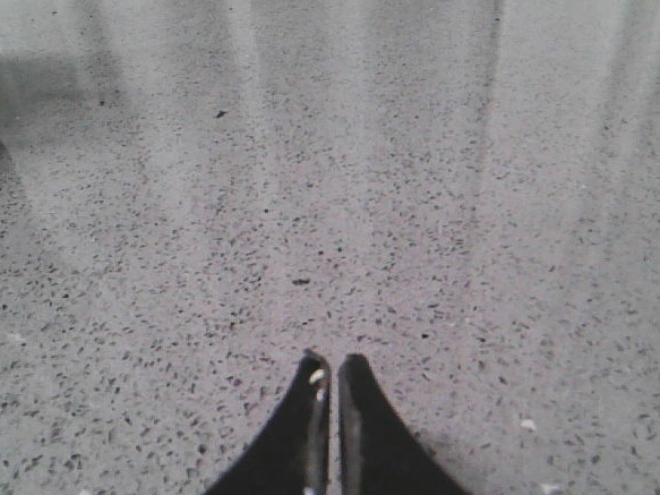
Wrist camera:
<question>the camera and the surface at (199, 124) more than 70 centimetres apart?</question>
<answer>no</answer>
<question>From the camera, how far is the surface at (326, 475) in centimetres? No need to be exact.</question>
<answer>~8 centimetres</answer>
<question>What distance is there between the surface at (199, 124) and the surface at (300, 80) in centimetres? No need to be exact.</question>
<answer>~8 centimetres</answer>
